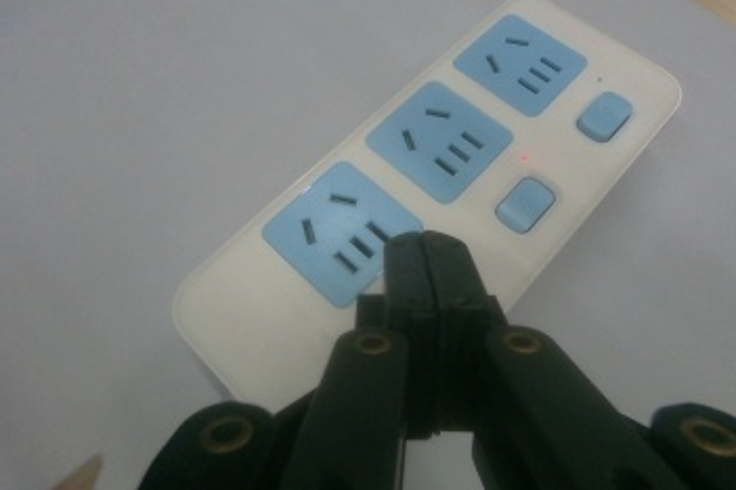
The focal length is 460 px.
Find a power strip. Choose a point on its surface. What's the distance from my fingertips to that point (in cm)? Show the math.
Where the fingertips would meet: pixel (416, 265), depth ≈ 11.2 cm
Power strip: pixel (485, 160), depth ≈ 13.9 cm
Forward = object depth - fingertip depth = 13.9 - 11.2 = 2.7 cm
Right of the fingertips ≈ 2.3 cm
Down from the fingertips ≈ -3.0 cm
Straight-line distance = √(forward² + right² + down²) = √(2.7² + 2.3² + (-3.0)²) = 4.6 cm
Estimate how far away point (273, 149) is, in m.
0.176
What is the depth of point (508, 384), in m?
0.064
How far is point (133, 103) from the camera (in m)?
0.184
